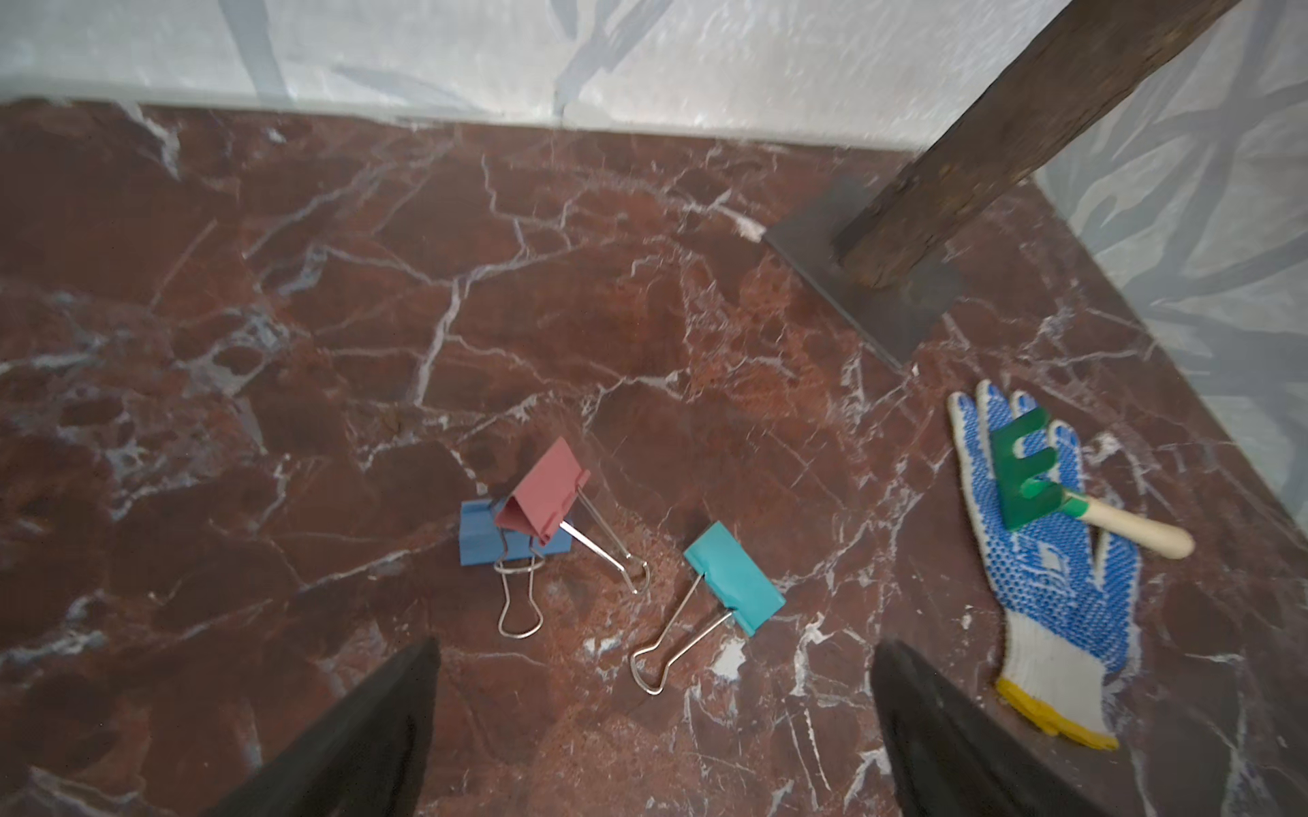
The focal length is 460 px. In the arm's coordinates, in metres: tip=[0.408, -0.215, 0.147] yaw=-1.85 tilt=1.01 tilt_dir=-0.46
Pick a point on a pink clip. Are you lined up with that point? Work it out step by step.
Pink clip: at (542, 498)
Going straight down, the gripper lands at: (569, 674)
Offset right in the picture ≈ -0.022 m
Offset up in the picture ≈ 0.065 m
Picture right, in the arm's axes = (cos(yaw), sin(yaw)) = (cos(-1.85), sin(-1.85)) = (-0.276, -0.961)
Picture up, in the arm's axes = (-sin(yaw), cos(yaw)) = (0.961, -0.276)
Move = offset right * picture right + offset up * picture up = -0.022 * (-0.276, -0.961) + 0.065 * (0.961, -0.276) = (0.069, 0.003) m
Goal = tip + move = (0.408, -0.215) + (0.069, 0.003) = (0.477, -0.212) m
Distance to move = sqrt(0.069^2 + 0.003^2) = 0.069 m
Lined up (within 0.02 m)? 0.069 >= 0.02, so no
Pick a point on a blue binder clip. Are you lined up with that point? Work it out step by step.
Blue binder clip: at (751, 600)
Going straight down, the gripper lands at: (569, 674)
Offset right in the picture ≈ 0.087 m
Offset up in the picture ≈ 0.030 m
Picture right, in the arm's axes = (cos(yaw), sin(yaw)) = (cos(-1.85), sin(-1.85)) = (-0.276, -0.961)
Picture up, in the arm's axes = (-sin(yaw), cos(yaw)) = (0.961, -0.276)
Move = offset right * picture right + offset up * picture up = 0.087 * (-0.276, -0.961) + 0.030 * (0.961, -0.276) = (0.005, -0.092) m
Goal = tip + move = (0.408, -0.215) + (0.005, -0.092) = (0.413, -0.307) m
Distance to move = sqrt(0.005^2 + (-0.092)^2) = 0.092 m
Lined up (within 0.02 m)? 0.092 >= 0.02, so no
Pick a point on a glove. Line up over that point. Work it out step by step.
Glove: at (1065, 591)
Going straight down, the gripper lands at: (569, 674)
Offset right in the picture ≈ 0.312 m
Offset up in the picture ≈ 0.043 m
Picture right, in the arm's axes = (cos(yaw), sin(yaw)) = (cos(-1.85), sin(-1.85)) = (-0.276, -0.961)
Picture up, in the arm's axes = (-sin(yaw), cos(yaw)) = (0.961, -0.276)
Move = offset right * picture right + offset up * picture up = 0.312 * (-0.276, -0.961) + 0.043 * (0.961, -0.276) = (-0.045, -0.312) m
Goal = tip + move = (0.408, -0.215) + (-0.045, -0.312) = (0.363, -0.527) m
Distance to move = sqrt((-0.045)^2 + (-0.312)^2) = 0.315 m
Already lined up (within 0.02 m)? 0.315 >= 0.02, so no
